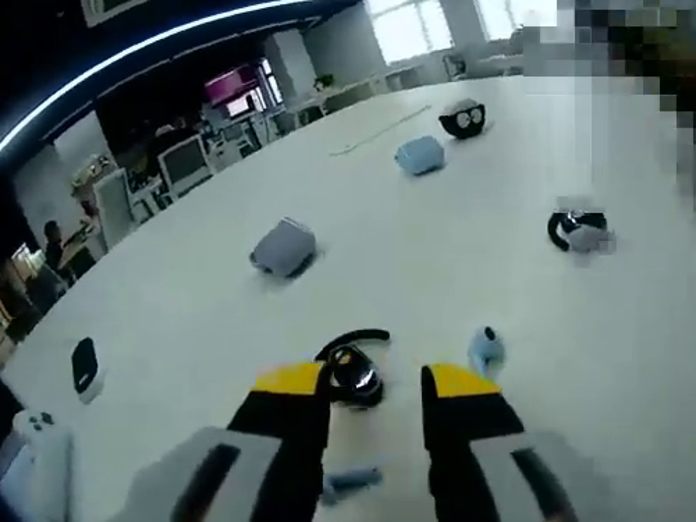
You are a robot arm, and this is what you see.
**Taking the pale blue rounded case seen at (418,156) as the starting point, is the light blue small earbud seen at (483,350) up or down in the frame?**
Down.

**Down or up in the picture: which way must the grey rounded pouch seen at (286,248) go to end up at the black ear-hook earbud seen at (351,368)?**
Down.

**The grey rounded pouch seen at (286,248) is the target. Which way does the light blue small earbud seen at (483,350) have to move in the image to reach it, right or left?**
Left.

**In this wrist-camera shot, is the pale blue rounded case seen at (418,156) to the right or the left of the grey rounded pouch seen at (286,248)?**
Right.

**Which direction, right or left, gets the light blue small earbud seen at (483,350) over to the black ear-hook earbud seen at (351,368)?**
Left.

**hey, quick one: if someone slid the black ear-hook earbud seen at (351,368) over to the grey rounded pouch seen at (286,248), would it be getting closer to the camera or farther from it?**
Farther.

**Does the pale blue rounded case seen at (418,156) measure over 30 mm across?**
Yes.

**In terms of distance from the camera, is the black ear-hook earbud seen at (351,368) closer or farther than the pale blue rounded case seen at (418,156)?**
Closer.

